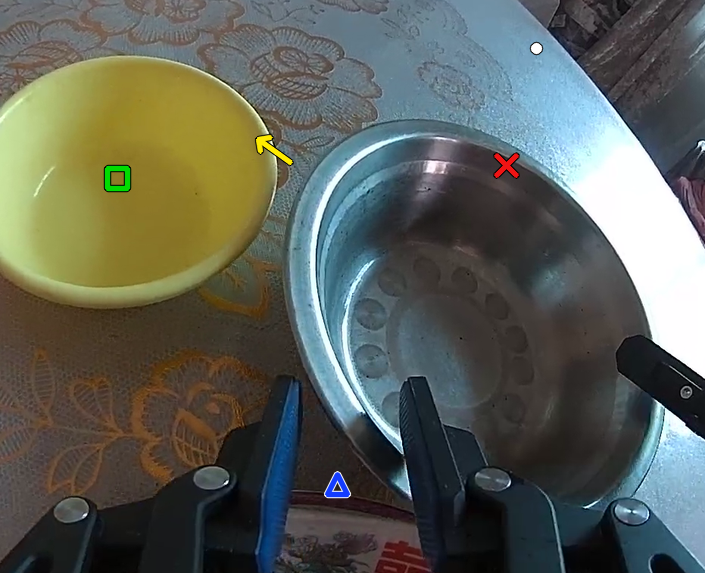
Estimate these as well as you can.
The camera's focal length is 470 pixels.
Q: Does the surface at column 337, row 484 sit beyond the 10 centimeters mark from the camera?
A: Yes
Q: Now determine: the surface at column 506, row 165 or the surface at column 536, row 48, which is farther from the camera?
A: Of the surface at column 506, row 165 and the surface at column 536, row 48, the more remote from the camera is the surface at column 536, row 48.
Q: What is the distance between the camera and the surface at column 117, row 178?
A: The scene depth at the surface at column 117, row 178 is 18.0 centimeters.
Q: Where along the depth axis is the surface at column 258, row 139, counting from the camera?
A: The distance between the lens and the surface at column 258, row 139 is 16.8 centimeters.
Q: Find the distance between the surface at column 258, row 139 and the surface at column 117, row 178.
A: Measured point to point, the surface at column 258, row 139 and the surface at column 117, row 178 are 6.8 centimeters apart.
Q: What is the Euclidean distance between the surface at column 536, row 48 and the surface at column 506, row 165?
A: The distance from the surface at column 536, row 48 to the surface at column 506, row 165 is 36.2 centimeters.
